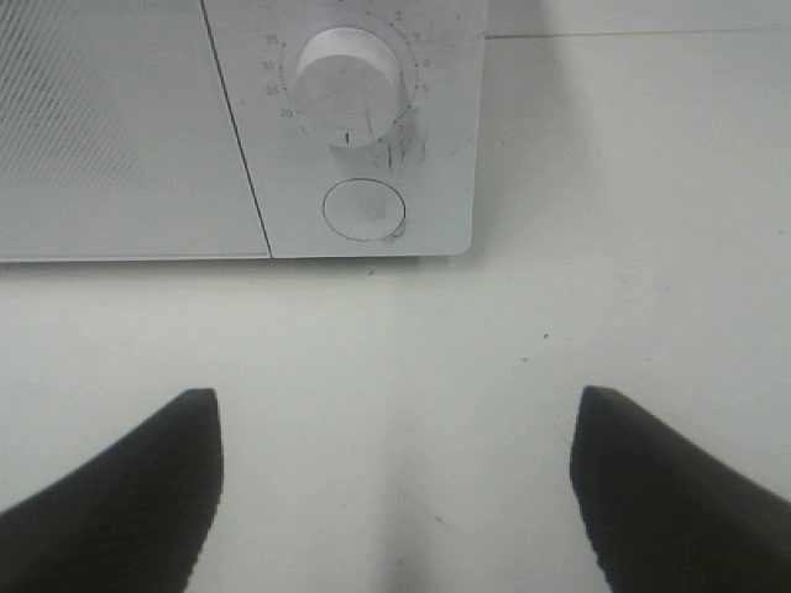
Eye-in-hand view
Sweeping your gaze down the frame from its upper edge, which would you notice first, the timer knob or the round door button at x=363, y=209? the timer knob
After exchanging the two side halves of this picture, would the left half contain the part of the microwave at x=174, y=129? no
